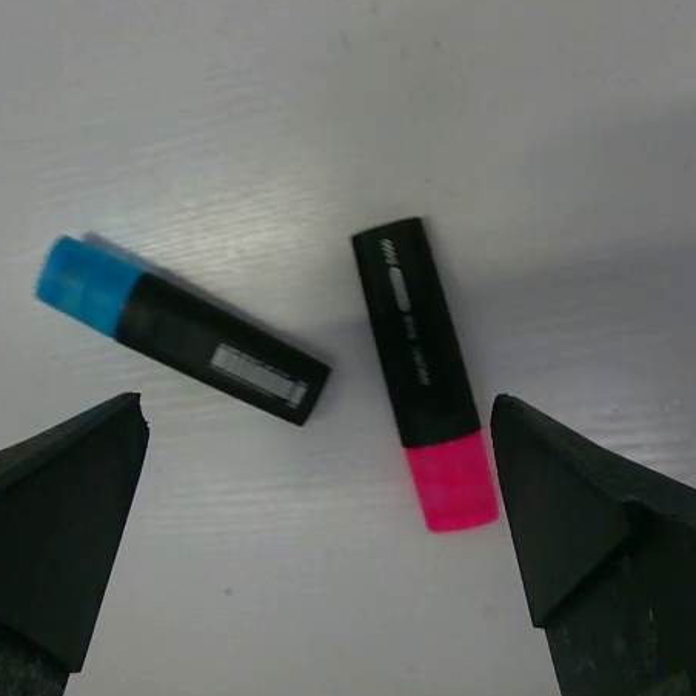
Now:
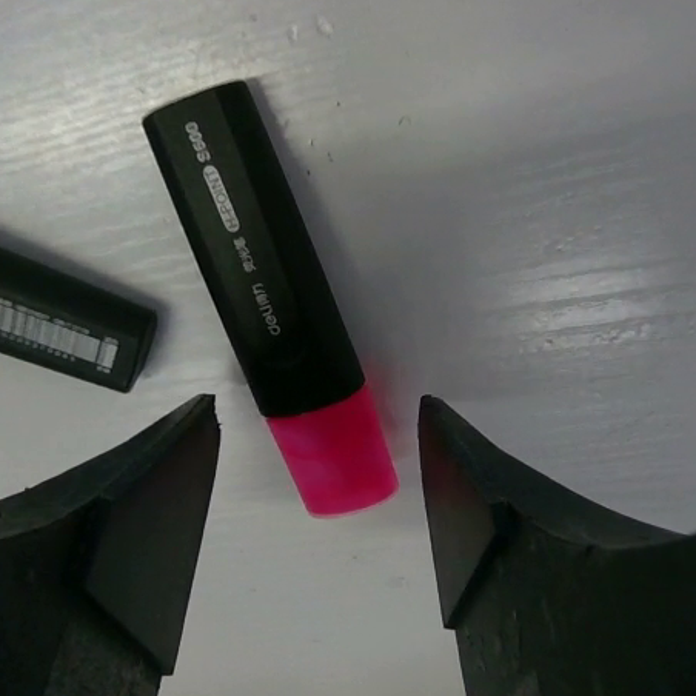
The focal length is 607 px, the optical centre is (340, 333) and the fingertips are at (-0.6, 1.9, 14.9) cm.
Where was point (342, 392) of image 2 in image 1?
[463, 431]
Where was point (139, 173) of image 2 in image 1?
[337, 271]
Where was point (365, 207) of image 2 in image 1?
[488, 304]
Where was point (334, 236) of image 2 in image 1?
[464, 324]
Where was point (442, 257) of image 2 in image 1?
[538, 345]
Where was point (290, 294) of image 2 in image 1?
[436, 356]
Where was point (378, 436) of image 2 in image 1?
[488, 470]
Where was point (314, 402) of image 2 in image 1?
[442, 437]
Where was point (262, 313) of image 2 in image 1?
[416, 368]
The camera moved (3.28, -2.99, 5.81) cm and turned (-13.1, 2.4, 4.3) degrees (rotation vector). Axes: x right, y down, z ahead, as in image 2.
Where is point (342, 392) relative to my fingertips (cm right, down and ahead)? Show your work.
Same point in image 1: (463, 431)
Lens distortion: small
Corrected for the turn = (463, 431) rotated by (13.1, -2.4, -4.3) degrees = (437, 283)
Disparity in y = 283 - 392 = -109 px
Pixels from centre = 283 - 333 = -50 px
Depth = (focal length * move down - pixels from centre * move ahead) / disparity = (607 * (-2.99) - (-50) * 5.81) / (-109) = (-1814.93 - (-290.5)) / (-109) = -1524.43 / (-109) = 14.0 cm
Right of the camera = (x - centre x) * depth / focal length = (342 - 340) * 14.0 / 607 = 0.0 cm
Down from the camera = (y - centre y) * depth / focal length = (392 - 333) * 14.0 / 607 = 1.4 cm
Offset = (right, down, depth) - fingertips = (0.0, 1.4, 14.0) - (-0.6, 1.9, 14.9) = (0.6, -0.5, -0.9) cm
Would the fingertips close on that exact spot? maybe
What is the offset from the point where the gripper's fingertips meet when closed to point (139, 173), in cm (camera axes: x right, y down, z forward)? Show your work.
Same point in image 1: (337, 271)
Lens distortion: small
Corrected for the turn = (337, 271) rotated by (13.1, -2.4, -4.3) degrees = (300, 126)
Disparity in x = 300 - 139 = 161 px
Pixels from centre = 300 - 340 = -40 px
Depth = (focal length * move right - pixels from centre * move ahead) / disparity = (607 * 3.28 - (-40) * 5.81) / 161 = (1990.96 - (-232.4)) / 161 = 2223.36 / 161 = 13.8 cm
Right of the camera = (x - centre x) * depth / focal length = (139 - 340) * 13.8 / 607 = -4.6 cm
Down from the camera = (y - centre y) * depth / focal length = (173 - 333) * 13.8 / 607 = -3.6 cm
Offset = (right, down, depth) - fingertips = (-4.6, -3.6, 13.8) - (-0.6, 1.9, 14.9) = (-4.0, -5.5, -1.1) cm
Would the fingertips close on that exact spot? no
